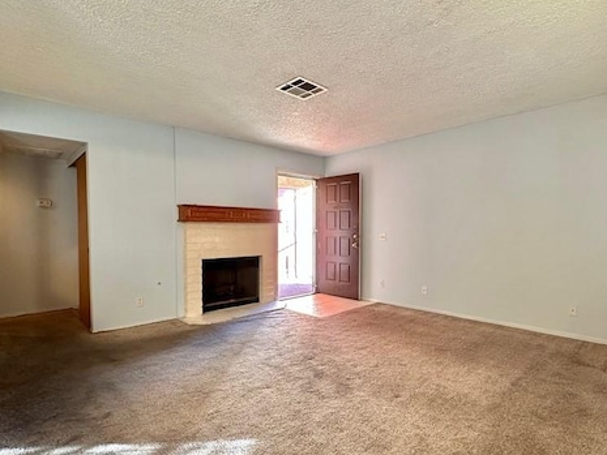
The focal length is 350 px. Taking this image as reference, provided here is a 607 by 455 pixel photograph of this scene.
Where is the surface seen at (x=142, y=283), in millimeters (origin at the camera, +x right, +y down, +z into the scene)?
(-1948, 709, 4582)

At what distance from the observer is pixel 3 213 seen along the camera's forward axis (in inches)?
202

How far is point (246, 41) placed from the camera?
8.53ft

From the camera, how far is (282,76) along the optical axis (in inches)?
124

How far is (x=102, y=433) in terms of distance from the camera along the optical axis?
211cm

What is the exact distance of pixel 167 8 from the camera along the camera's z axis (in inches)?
89.2

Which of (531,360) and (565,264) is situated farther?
(565,264)

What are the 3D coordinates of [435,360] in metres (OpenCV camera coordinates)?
(1.20, 1.20, 3.01)

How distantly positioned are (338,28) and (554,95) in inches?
99.8

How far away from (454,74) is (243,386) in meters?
3.11

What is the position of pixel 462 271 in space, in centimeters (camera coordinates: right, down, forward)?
(214, 60, 446)

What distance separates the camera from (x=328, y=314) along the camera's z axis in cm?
481

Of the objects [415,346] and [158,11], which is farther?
[415,346]

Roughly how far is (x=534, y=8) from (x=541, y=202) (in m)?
2.37

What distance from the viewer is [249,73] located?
312cm

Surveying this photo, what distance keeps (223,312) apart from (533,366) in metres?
3.86

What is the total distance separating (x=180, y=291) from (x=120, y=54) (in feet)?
9.72

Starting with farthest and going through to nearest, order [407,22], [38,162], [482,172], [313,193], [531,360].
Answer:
[313,193] > [38,162] > [482,172] > [531,360] > [407,22]

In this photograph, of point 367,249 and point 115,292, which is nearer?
point 115,292

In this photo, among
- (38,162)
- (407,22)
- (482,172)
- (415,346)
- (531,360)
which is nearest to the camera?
(407,22)

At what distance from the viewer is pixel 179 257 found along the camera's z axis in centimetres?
490

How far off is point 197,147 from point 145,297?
6.86 feet

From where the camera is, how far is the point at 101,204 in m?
4.32
